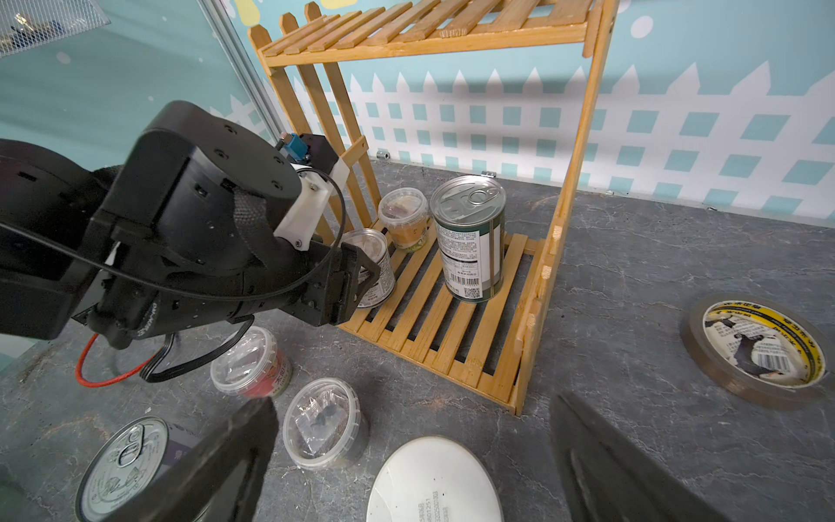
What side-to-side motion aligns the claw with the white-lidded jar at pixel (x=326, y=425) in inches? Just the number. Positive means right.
-3.1
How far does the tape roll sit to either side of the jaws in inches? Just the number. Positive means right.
+12.7
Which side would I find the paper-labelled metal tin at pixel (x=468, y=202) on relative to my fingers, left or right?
right
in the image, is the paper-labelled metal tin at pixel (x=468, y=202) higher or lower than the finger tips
higher
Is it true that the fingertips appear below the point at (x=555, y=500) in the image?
no
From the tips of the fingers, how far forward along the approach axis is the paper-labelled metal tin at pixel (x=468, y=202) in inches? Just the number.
9.1
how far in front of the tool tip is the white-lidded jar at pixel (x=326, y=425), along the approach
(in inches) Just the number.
4.3
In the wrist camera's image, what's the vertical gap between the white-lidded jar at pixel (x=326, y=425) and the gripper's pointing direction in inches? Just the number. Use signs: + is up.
-6.3
